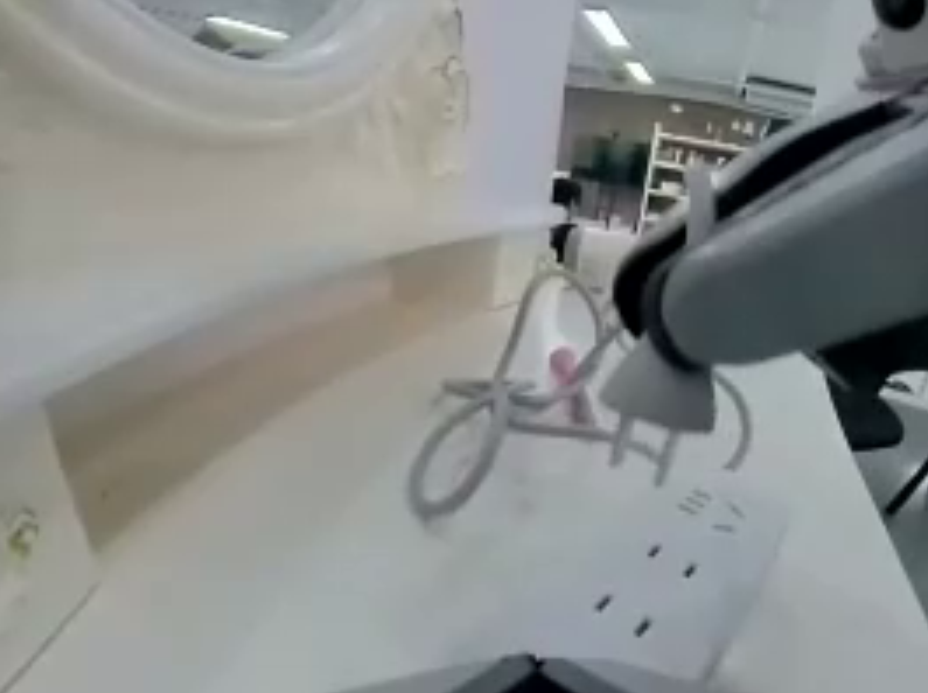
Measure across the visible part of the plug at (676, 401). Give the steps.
Physical size ≈ 2.5 cm
Endpoints: (614, 370), (711, 418)
Size in pixels = √((711 - 614)² + (418 - 370)²) = 108 px
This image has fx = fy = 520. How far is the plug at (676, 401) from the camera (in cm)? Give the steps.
Depth = focal length × physical size / size in pixels = 520 × 2.5 / 108 = 12.0 cm
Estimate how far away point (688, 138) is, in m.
4.476
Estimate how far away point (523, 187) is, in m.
0.835
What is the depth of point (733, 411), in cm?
35.5
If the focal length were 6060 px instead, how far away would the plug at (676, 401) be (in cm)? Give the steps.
Depth = focal length × physical size / size in pixels = 6060 × 2.5 / 108 = 140.3 cm
